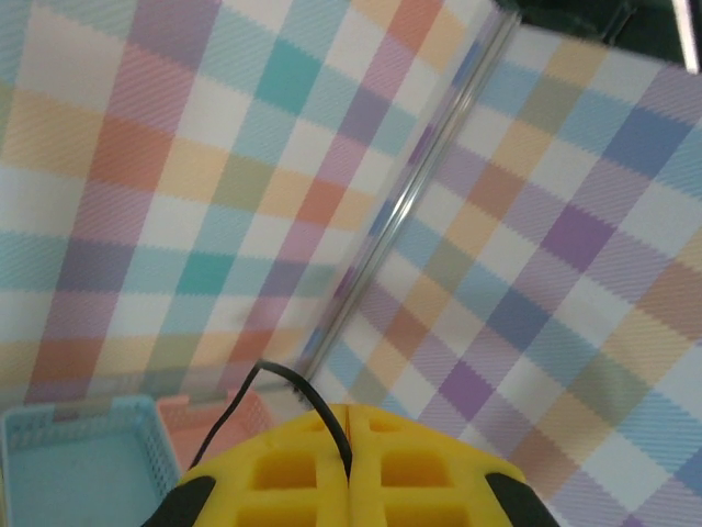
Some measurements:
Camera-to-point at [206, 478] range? It's about 64 mm away.
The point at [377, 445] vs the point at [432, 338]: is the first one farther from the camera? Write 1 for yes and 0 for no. 0
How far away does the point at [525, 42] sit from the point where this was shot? 801 mm, roughly.
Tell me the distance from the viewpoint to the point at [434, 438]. I'd say 74 mm.
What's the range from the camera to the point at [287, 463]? Roughly 71 mm.
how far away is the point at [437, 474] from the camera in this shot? Roughly 70 mm from the viewpoint.
